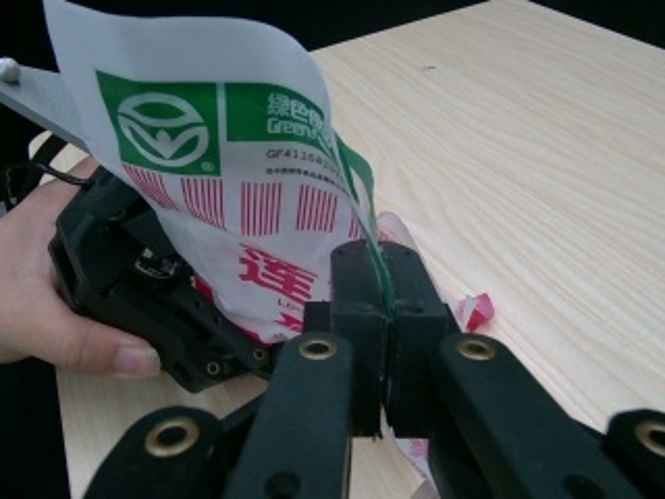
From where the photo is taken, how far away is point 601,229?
29.2 centimetres

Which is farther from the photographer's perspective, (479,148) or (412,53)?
(412,53)

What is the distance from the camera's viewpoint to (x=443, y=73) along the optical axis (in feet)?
1.480

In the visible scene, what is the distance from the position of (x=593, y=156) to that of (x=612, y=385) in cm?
19.6

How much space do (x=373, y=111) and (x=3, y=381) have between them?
36.7cm

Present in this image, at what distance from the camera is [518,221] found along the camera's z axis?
0.302m

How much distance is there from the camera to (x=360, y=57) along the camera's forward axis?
1.598 ft

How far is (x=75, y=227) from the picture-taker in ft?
0.524

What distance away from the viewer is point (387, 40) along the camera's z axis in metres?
0.514

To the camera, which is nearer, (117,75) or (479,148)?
(117,75)

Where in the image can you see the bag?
[235, 156]

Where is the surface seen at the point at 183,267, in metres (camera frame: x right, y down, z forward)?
(-0.059, 0.007, 0.180)

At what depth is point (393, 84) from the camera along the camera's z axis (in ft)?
1.449

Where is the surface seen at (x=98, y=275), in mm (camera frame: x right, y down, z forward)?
(-84, 9, 162)

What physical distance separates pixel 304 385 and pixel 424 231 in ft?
0.813

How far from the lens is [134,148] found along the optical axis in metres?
0.114

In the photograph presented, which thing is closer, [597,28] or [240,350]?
[240,350]

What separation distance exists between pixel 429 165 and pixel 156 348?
0.245 m
